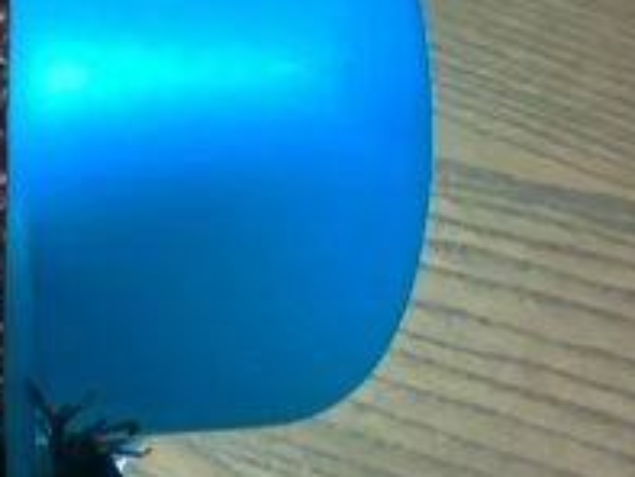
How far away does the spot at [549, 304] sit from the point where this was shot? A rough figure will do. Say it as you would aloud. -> Three hundred fifty-three millimetres
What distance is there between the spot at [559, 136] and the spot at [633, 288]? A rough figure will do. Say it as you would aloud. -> Fifty-one millimetres
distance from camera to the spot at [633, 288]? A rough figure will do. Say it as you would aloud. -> Three hundred sixty millimetres
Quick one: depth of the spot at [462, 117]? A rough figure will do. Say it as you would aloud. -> Three hundred fifty-five millimetres
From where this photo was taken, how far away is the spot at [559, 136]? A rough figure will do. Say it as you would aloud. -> Three hundred sixty-two millimetres
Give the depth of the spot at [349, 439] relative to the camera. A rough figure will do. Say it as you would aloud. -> Three hundred thirty-two millimetres
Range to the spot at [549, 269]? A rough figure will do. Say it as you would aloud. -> Three hundred fifty-five millimetres
